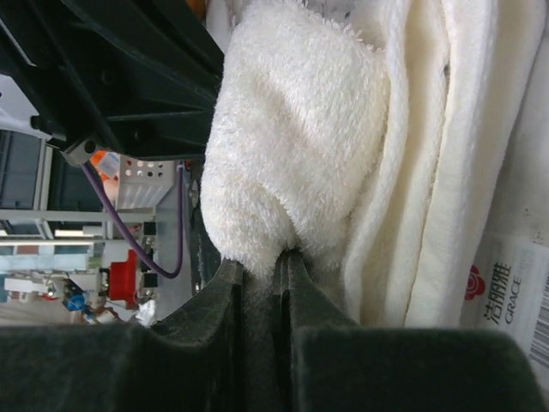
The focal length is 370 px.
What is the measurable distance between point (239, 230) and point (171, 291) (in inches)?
20.07

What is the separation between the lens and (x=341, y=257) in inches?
4.61

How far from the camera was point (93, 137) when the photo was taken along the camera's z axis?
17.6cm

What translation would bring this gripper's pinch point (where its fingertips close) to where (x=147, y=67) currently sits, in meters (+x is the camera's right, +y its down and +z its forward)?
(-0.048, -0.075, 0.001)

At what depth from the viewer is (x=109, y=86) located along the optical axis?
15.9 cm

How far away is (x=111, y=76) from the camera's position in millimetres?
159

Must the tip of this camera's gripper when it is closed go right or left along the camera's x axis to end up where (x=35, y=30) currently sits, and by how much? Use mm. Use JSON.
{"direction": "left", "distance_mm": 83}

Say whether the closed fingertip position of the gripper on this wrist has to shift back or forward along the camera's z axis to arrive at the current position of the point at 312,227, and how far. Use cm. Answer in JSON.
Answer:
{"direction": "back", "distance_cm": 3.5}

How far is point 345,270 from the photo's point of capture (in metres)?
0.11

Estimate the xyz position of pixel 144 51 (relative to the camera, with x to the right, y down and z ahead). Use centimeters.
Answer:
(-4.7, -5.6, 13.5)

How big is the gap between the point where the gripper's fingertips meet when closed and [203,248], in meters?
0.25

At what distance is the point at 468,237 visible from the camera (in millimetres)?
87

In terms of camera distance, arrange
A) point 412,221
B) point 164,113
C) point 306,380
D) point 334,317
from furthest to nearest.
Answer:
point 164,113 → point 412,221 → point 334,317 → point 306,380

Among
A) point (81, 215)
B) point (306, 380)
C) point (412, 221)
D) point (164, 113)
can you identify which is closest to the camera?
point (306, 380)

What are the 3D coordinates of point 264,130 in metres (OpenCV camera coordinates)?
(-0.003, -0.023, 0.114)

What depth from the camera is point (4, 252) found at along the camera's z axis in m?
2.32

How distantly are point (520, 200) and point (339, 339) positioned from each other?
0.08 m

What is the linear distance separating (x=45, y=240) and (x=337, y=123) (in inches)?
103.31

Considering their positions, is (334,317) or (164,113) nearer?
(334,317)

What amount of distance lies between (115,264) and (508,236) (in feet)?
3.69

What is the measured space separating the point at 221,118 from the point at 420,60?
0.06 metres

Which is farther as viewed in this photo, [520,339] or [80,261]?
[80,261]

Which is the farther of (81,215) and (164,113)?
(81,215)

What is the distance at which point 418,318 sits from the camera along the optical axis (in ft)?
0.31

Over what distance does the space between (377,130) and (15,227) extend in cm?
261.4

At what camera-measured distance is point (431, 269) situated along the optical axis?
0.09 meters

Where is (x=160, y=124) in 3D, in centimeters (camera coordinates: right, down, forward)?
(-5.3, -3.8, 17.4)
